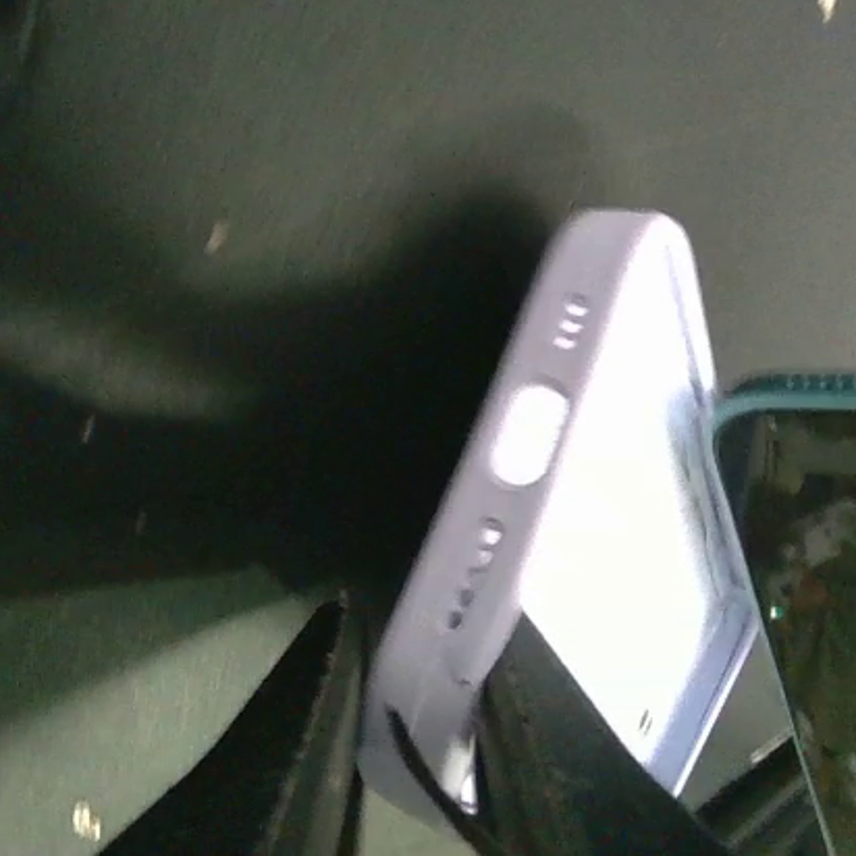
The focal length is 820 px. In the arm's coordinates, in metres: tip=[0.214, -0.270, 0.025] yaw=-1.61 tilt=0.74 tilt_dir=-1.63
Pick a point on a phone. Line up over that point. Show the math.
Phone: pixel (848, 483)
Going straight down, the gripper lands at: (331, 574)
Error right in the image ≈ 0.066 m
Error up in the image ≈ 0.004 m
Image right, in the arm's axes = (cos(yaw), sin(yaw)) = (cos(-1.61), sin(-1.61)) = (-0.039, -0.999)
Image up, in the arm's axes = (-sin(yaw), cos(yaw)) = (0.999, -0.039)
Move = error right × image right + error up × image up = 0.066 × (-0.039, -0.999) + 0.004 × (0.999, -0.039) = (0.001, -0.066) m
Target = tip + move = (0.214, -0.270) + (0.001, -0.066) = (0.215, -0.336) m
Length of the move = √(0.001² + (-0.066)²) = 0.066 m
Lined up before moving (within 0.02 m)? 0.066 ≥ 0.02, so no
